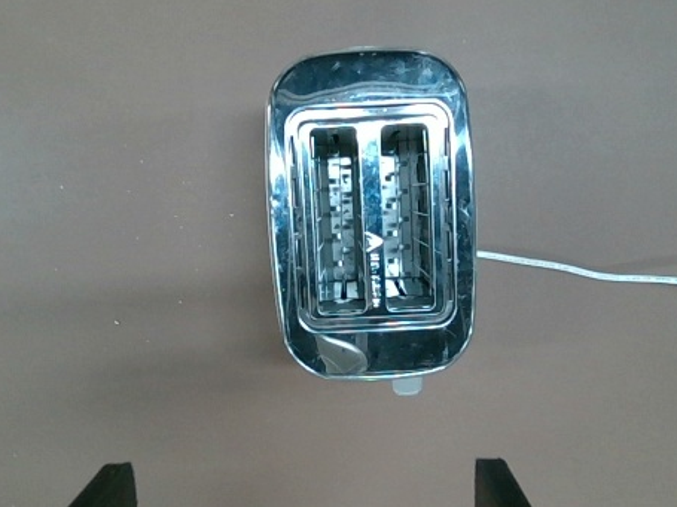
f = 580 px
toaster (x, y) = (x=371, y=252)
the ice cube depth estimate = ice cube not visible
